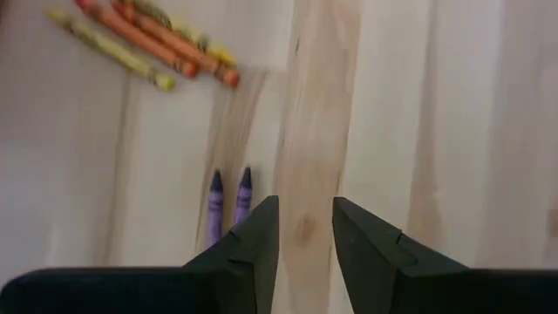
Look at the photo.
<question>If someone pokes the left side of the purple crayon @ (x=245, y=187) from the camera's perspective, does it slide farther or closer with respect to the orange crayon @ (x=107, y=17)?
(A) closer
(B) farther</question>
<answer>(B) farther</answer>
<question>Should a hand pushing the orange crayon @ (x=107, y=17) toward the gripper rest on its right side, camera's view?
(A) no
(B) yes</question>
<answer>(A) no</answer>
